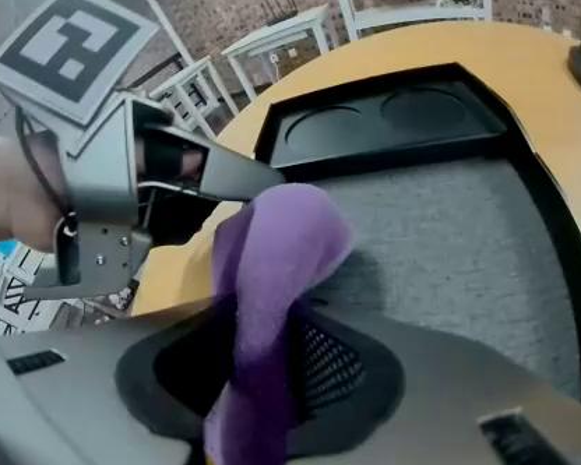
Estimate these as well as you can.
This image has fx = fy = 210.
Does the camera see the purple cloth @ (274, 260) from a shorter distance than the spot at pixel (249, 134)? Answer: yes
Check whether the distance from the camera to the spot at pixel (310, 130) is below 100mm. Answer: no
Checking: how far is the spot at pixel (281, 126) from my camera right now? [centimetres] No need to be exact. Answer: 22cm
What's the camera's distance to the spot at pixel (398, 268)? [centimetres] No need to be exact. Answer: 12cm
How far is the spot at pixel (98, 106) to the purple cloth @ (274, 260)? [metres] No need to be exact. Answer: 0.10m
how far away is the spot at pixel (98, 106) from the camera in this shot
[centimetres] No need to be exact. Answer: 5cm
